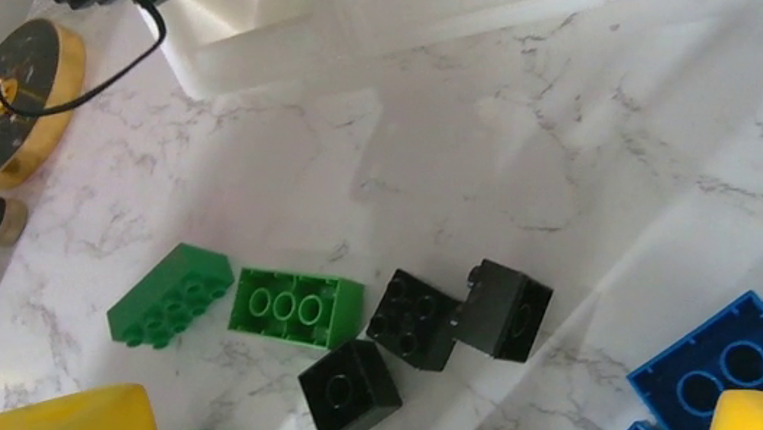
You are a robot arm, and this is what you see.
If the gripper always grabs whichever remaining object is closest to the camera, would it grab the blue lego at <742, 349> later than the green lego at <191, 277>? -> no
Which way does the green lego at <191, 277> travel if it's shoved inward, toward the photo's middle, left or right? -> right
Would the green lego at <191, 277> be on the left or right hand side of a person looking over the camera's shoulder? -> left
